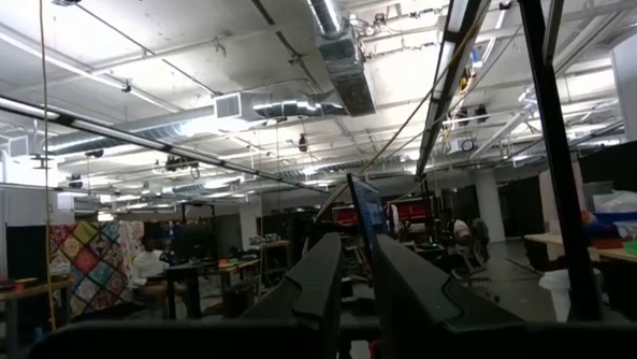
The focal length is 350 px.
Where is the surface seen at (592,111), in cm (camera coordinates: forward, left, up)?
(465.8, -374.2, 93.1)

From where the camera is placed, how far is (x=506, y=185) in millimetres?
5185

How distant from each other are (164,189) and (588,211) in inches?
223.09

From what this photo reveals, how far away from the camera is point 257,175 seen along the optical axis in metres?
5.787

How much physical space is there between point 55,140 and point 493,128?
5946 mm

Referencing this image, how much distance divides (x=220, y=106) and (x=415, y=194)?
3.097 metres

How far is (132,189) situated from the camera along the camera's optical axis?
5.851 metres

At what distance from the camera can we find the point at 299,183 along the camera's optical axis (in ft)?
18.879

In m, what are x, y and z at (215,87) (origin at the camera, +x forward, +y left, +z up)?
(3.968, 1.163, 1.033)

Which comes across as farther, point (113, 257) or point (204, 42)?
point (113, 257)

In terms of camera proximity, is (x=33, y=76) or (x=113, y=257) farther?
(x=113, y=257)

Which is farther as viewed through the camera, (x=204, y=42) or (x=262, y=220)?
(x=262, y=220)

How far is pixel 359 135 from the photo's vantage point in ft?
18.281

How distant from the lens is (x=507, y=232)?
16.809 feet

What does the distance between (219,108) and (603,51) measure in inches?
164.95

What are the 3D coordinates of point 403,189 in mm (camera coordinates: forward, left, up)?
(5374, -1314, -162)

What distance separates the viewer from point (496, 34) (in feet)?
10.268

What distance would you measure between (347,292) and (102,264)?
5.561m

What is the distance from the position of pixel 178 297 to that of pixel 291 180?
7.944ft

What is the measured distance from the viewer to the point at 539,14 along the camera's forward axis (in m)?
0.800

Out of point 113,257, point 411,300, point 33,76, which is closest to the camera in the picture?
point 411,300

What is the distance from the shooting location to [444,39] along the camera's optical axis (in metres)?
2.202

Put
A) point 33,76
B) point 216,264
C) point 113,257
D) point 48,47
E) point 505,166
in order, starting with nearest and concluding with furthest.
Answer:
point 48,47, point 33,76, point 216,264, point 505,166, point 113,257
